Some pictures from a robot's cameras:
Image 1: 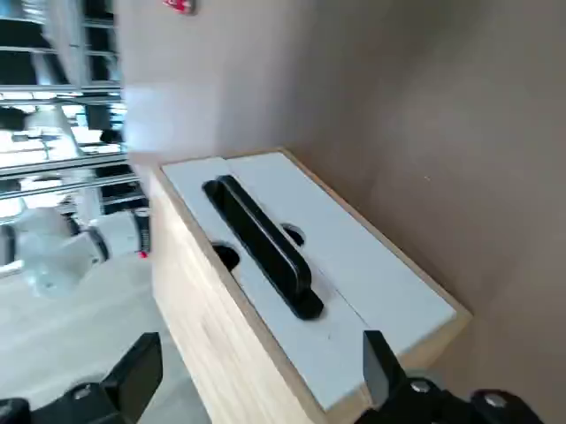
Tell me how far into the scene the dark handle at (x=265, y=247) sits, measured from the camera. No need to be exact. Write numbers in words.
thirty-two centimetres

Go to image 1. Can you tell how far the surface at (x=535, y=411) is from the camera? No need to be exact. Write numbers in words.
thirty-one centimetres

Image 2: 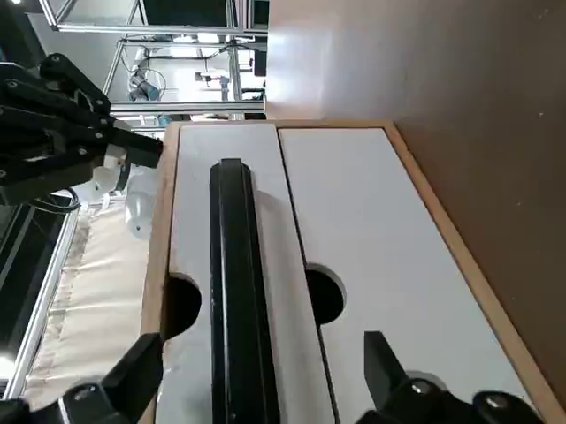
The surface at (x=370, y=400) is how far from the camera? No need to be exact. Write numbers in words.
sixteen centimetres

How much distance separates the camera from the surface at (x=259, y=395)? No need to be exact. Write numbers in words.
thirteen centimetres

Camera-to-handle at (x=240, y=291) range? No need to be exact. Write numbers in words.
sixteen centimetres

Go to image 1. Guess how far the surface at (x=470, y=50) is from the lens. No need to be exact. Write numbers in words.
twenty-nine centimetres

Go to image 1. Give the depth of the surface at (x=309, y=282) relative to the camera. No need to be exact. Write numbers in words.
thirty centimetres

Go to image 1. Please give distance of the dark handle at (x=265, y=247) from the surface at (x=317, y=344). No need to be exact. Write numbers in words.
ten centimetres

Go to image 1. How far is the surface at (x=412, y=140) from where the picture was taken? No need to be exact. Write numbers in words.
thirty-five centimetres

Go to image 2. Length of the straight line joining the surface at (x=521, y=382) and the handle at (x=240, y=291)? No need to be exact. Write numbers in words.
fifteen centimetres

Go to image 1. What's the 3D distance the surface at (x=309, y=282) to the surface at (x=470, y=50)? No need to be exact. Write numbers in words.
twenty-four centimetres

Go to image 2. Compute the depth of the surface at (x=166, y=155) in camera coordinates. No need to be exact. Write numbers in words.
twenty-seven centimetres

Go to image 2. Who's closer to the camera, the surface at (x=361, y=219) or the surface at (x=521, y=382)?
the surface at (x=521, y=382)

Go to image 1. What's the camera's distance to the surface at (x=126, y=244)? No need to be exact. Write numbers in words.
eighty-five centimetres

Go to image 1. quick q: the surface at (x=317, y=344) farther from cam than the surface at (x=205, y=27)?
no

